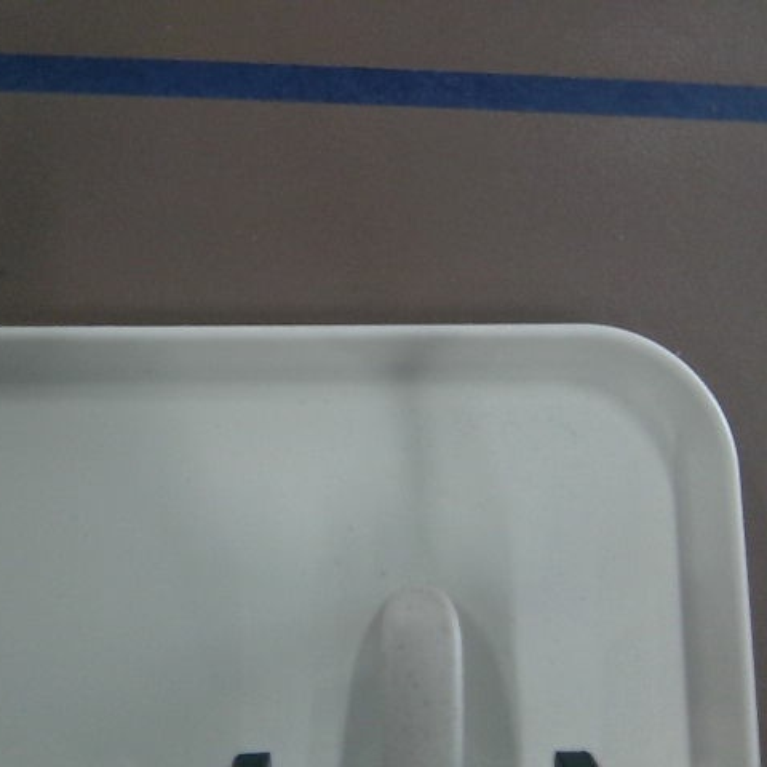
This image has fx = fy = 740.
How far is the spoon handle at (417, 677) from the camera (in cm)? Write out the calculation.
Real span ≈ 1.7 cm
Edges: (383, 678), (460, 676)
Apparent span = √((460 − 383)² + (678 − 676)²) = 77 px
Distance = focal length × real span / apparent span = 740 × 1.7 / 77 = 16.3 cm
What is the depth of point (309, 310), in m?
0.178
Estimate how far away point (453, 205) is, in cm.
18.3
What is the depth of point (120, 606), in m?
0.165
